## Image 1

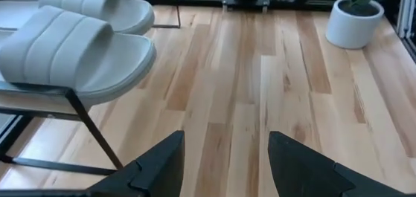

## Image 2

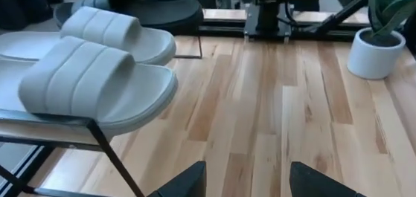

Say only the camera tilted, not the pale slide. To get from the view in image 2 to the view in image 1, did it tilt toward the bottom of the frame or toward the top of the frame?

toward the bottom of the frame

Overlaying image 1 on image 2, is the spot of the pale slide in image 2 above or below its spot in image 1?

below

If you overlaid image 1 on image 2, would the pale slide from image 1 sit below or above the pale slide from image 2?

above

